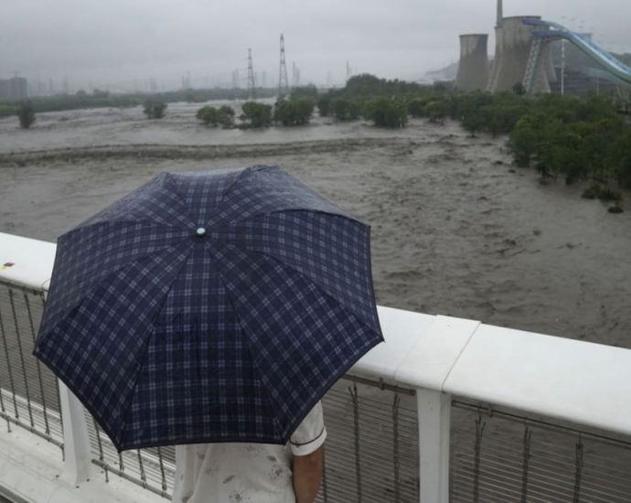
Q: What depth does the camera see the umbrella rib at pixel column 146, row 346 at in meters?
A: The umbrella rib at pixel column 146, row 346 sits about 2.71 meters away.
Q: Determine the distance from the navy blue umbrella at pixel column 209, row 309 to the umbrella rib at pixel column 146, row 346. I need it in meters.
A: I get 0.20 meters.
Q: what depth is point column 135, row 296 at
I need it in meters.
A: I'd estimate 2.77 meters.
